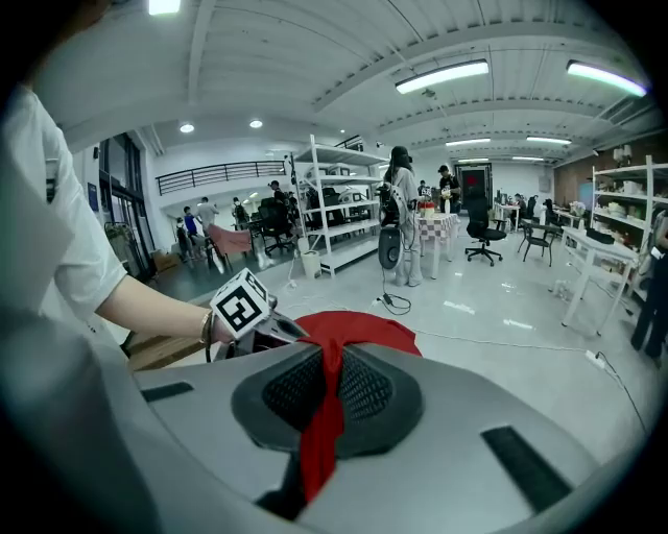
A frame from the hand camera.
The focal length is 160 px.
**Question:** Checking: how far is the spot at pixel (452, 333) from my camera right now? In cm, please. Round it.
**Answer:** 101cm

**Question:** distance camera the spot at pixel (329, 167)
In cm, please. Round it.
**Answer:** 209cm

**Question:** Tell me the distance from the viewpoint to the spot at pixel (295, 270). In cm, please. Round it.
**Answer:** 244cm

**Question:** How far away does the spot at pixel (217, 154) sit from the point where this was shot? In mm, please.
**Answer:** 4840mm

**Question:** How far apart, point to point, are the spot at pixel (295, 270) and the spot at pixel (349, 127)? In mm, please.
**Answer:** 3028mm

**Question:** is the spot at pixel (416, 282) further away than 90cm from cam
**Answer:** Yes

